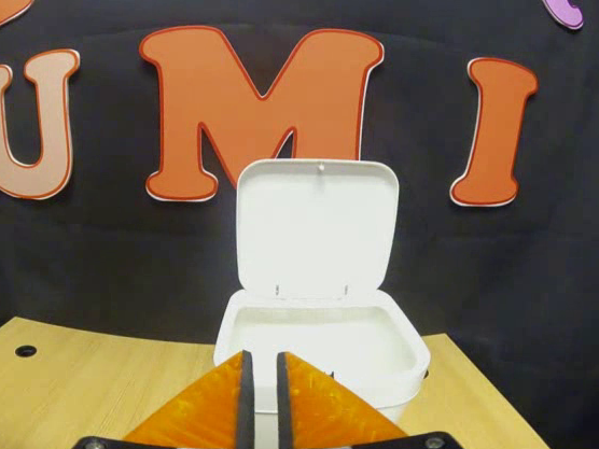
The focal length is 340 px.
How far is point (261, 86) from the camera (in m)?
0.445
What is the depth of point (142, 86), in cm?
44.9
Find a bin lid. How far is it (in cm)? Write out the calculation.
Position in the image: (315, 205)
Opposite edges: (236, 226), (394, 232)
Apparent size = sqrt((394 - 236)^2 + (232 - 226)^2) = 158 px
Physical size ≈ 18.3 cm
Distance from the camera = focal length * physical size / apparent size = 340 * 18.3 / 158 = 39.4 cm
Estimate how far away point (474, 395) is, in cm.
44.1
